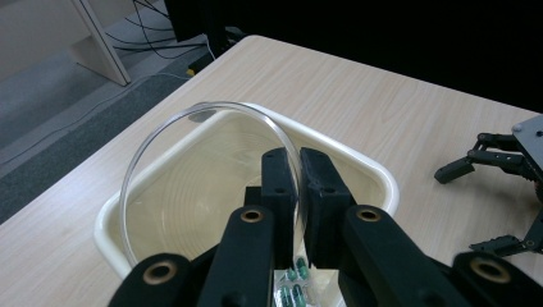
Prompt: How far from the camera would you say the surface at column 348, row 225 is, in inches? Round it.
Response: About 3 inches.

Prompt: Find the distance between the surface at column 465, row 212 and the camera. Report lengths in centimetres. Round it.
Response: About 32 centimetres.

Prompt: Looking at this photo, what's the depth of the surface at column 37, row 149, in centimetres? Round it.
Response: About 138 centimetres.

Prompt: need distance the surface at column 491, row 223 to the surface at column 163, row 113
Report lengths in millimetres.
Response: About 487 millimetres.

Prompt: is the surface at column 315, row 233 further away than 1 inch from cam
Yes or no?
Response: Yes.

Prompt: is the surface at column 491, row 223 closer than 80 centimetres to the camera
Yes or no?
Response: Yes.

